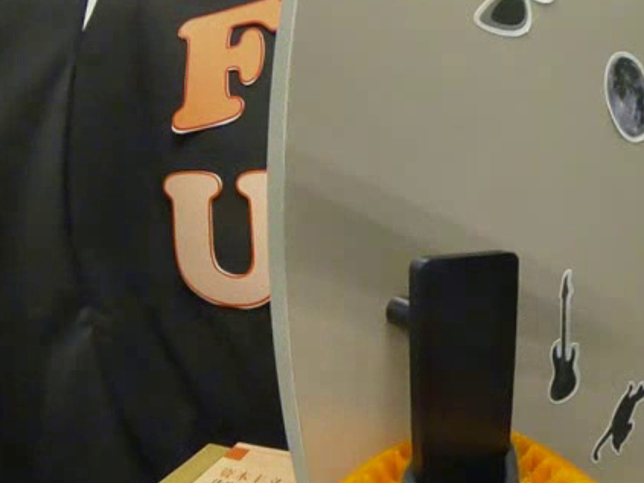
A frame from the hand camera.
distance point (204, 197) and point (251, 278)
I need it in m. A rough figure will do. 0.21 m
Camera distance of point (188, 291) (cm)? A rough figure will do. 103 cm
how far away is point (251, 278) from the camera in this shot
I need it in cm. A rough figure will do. 95 cm
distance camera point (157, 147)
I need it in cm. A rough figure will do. 103 cm
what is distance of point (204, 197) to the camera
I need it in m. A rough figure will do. 0.99 m
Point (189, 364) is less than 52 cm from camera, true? no
